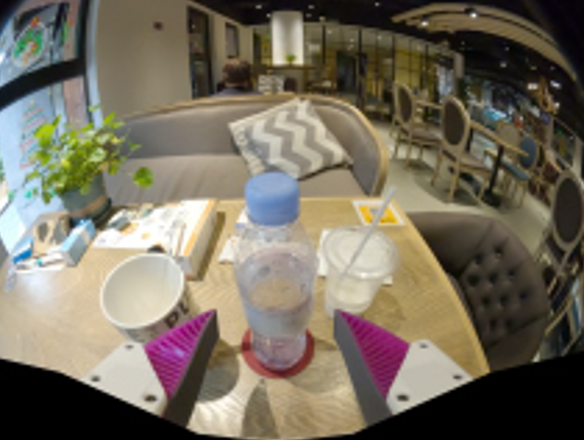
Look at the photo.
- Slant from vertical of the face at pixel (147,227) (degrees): 90
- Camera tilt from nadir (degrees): 54
